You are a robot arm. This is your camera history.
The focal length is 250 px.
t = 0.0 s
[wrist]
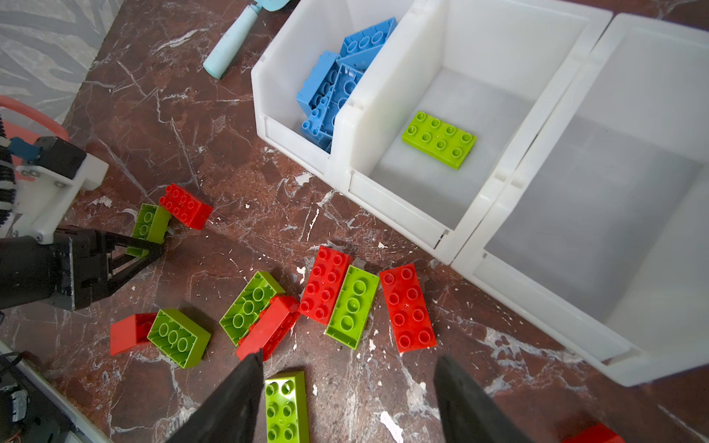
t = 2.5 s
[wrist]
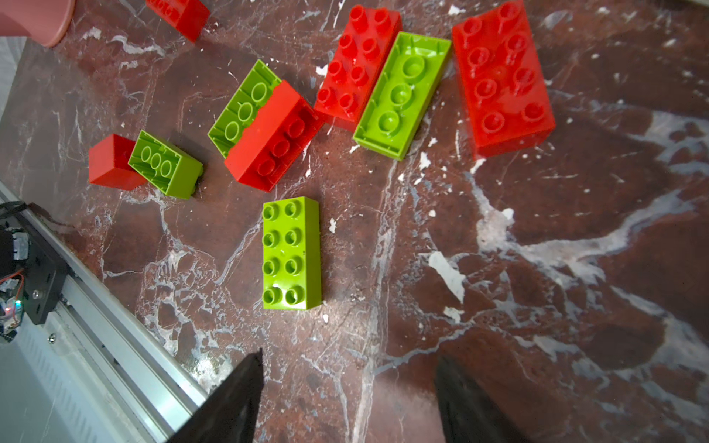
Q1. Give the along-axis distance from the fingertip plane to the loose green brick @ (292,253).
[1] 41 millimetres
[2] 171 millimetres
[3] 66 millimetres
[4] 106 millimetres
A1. 3

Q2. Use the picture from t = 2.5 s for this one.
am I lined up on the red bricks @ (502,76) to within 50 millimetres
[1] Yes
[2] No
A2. 2

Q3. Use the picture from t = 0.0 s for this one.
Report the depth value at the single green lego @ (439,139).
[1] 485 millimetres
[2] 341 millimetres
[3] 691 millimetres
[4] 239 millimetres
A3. 4

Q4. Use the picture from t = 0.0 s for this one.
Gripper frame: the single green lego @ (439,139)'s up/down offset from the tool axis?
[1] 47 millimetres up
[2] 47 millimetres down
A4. 1

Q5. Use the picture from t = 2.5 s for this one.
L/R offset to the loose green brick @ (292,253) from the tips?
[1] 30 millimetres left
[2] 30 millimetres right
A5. 1

